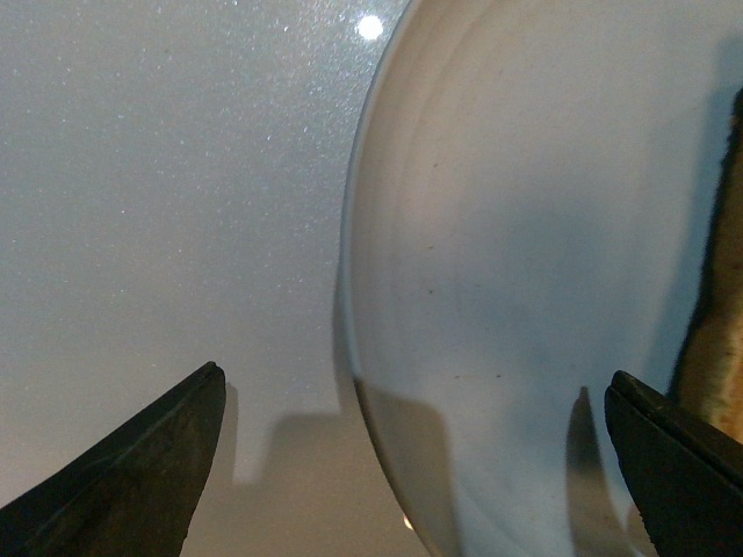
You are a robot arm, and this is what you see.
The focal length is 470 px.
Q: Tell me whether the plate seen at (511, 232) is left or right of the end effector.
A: right
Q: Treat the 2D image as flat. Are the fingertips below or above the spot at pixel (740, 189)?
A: below
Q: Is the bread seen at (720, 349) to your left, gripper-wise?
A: nope
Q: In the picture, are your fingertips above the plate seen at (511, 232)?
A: nope
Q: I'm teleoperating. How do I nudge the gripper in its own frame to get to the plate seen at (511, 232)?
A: right: 25 millimeters, up: 24 millimeters, forward: 26 millimeters
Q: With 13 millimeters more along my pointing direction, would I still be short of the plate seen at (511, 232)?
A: yep
